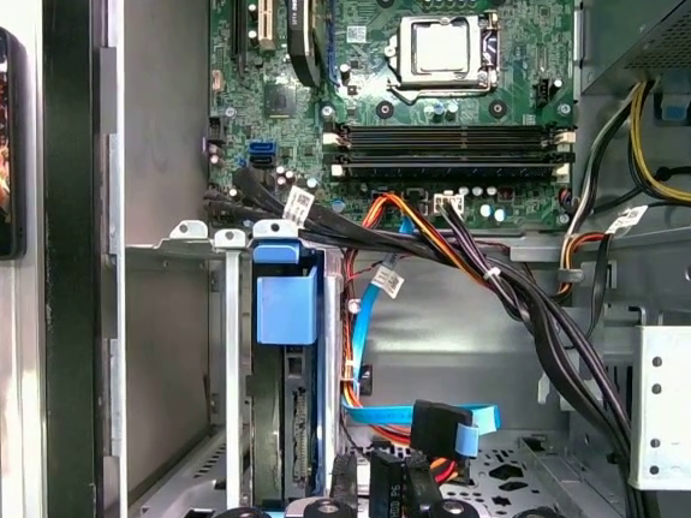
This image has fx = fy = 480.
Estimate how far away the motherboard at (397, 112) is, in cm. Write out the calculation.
Real size ~ 24.5 cm
Edges: (209, 112), (573, 112)
Apparent size = 573 - 209 = 364 px
Depth = focal length * real size / apparent size = 480 * 24.5 / 364 = 32.3 cm
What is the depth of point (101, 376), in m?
0.175
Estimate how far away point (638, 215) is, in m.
0.236
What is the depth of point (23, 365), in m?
0.359
